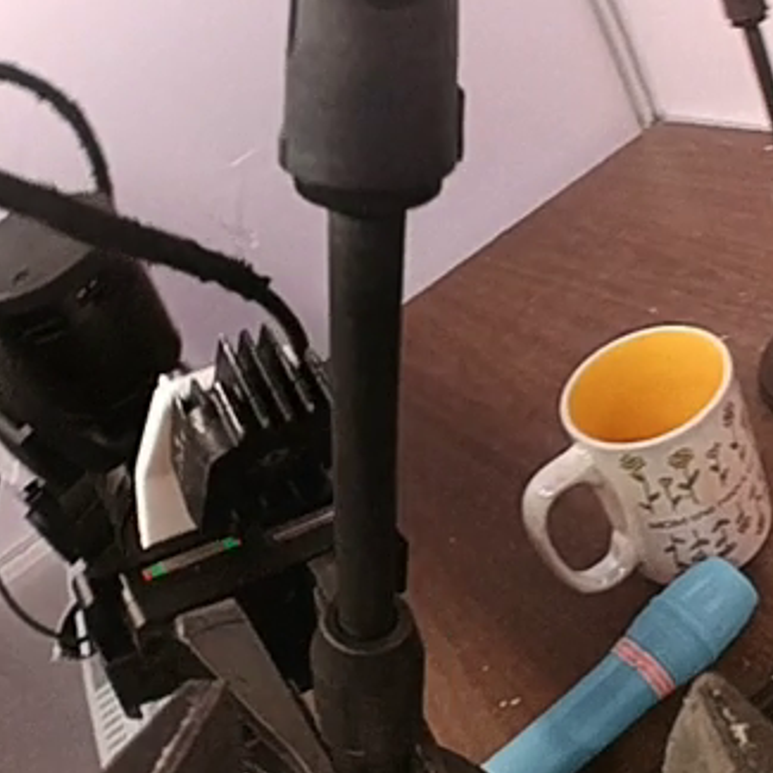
Input: Which sideways error, right or left from the camera's view, does the gripper have when the cream mug near (x=652, y=407) is the reference?
Output: left
Input: To slip past the cream mug near (x=652, y=407) without contact, should the gripper travel along the left or right part of the frame?
Output: left
Input: In a list sorted by decreasing x-coordinate, would an object exactly at the image centre come before or after the light blue microphone near (x=683, y=629)?
Output: after
Input: If the photo were a map with north at the top, would the light blue microphone near (x=683, y=629) be north of the cream mug near (x=652, y=407)?
Output: no
